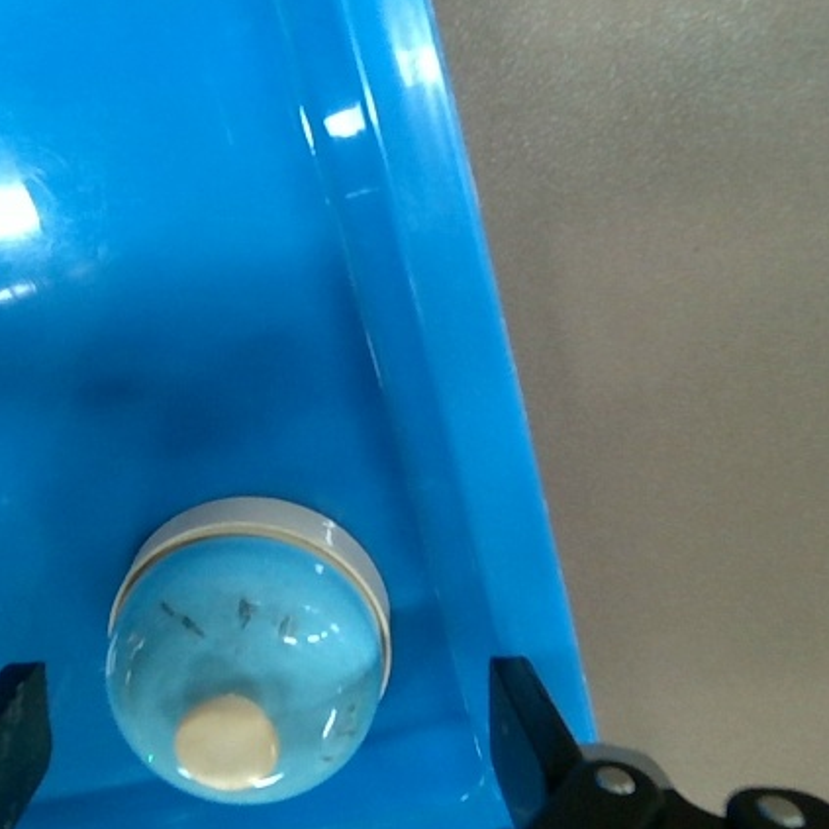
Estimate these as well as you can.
how wide would u say the bell is
Use metres. 0.059
How far is the bell from me, looking through this camera in metres? 0.144
